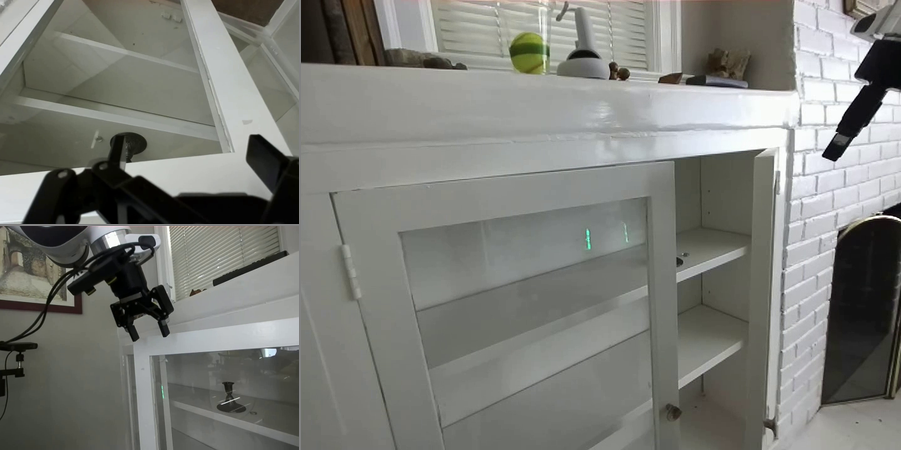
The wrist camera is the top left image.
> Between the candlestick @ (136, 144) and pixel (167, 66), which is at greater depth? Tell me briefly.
Pixel (167, 66), by depth.
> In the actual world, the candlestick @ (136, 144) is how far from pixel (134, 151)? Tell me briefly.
Estimated: 37 millimeters.
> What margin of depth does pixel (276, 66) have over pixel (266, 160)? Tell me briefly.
Pixel (276, 66) sits 808 millimeters further back.
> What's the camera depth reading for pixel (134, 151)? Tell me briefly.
I'd estimate 626 millimeters.
